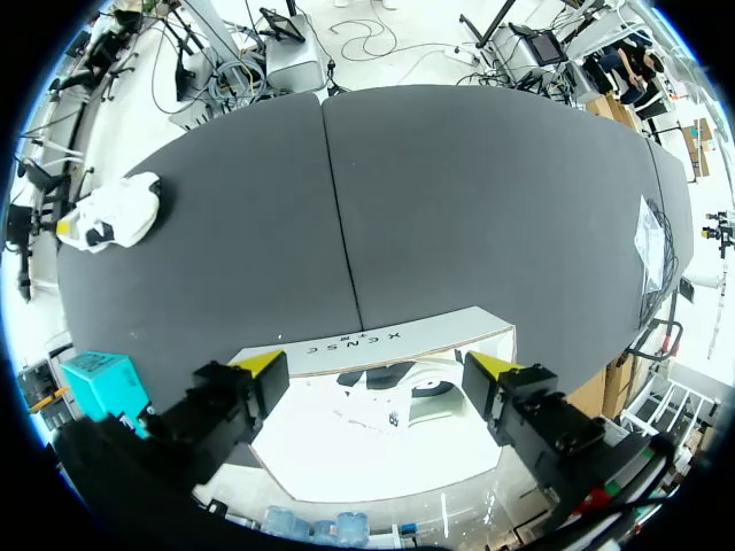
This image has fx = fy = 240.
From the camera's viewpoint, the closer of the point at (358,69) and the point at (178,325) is the point at (178,325).
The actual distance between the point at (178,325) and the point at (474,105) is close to 0.645m.
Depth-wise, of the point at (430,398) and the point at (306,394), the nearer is the point at (306,394).
